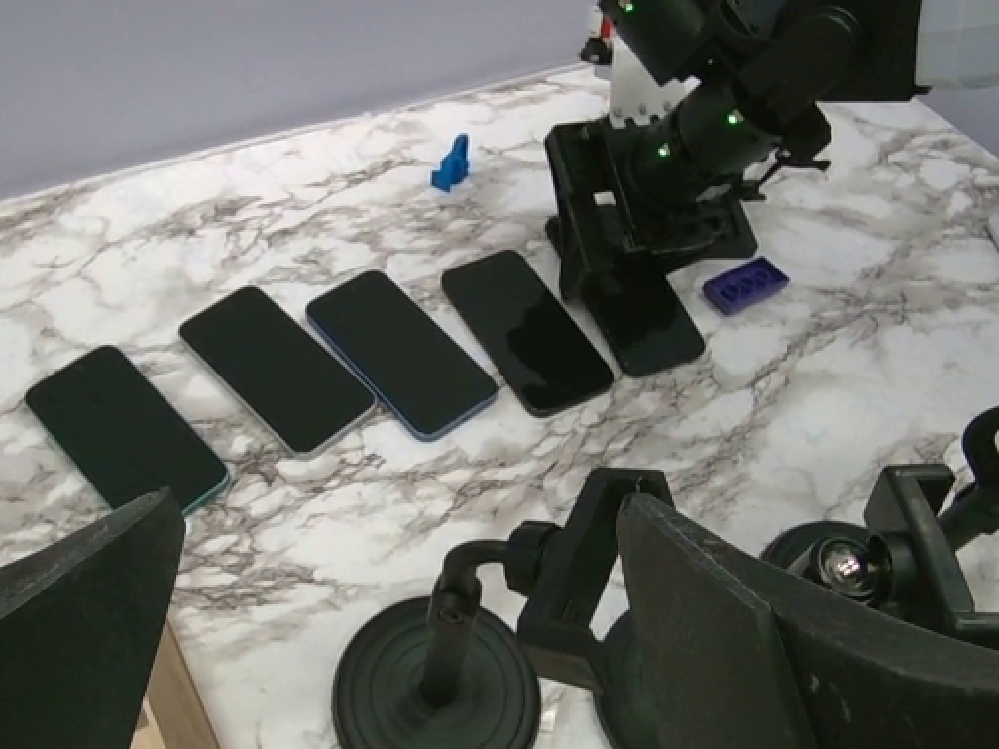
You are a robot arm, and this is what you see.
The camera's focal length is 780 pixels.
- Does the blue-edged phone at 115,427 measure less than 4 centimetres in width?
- No.
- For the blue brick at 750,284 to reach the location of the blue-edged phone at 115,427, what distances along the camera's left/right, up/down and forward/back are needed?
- Left 45.7 centimetres, then down 11.1 centimetres, then back 10.5 centimetres.
